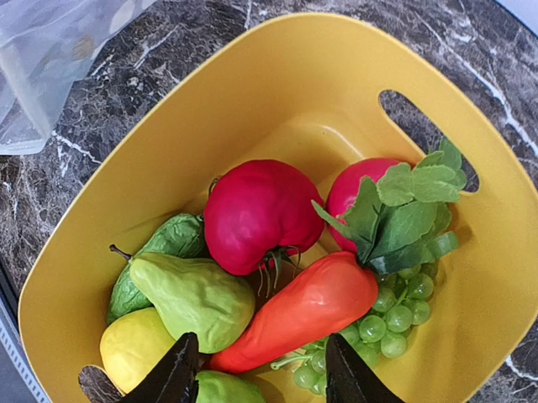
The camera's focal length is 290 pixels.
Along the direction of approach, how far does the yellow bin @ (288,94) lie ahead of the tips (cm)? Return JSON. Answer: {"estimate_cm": 14.0}
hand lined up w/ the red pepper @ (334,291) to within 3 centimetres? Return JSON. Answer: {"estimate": false}
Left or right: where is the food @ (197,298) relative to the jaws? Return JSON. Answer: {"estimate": "left"}
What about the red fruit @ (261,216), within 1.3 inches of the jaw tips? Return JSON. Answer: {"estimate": false}
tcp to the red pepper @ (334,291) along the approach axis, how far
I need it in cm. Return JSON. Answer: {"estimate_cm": 5.1}
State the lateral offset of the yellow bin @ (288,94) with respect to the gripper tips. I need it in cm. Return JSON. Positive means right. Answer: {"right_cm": 1.8}
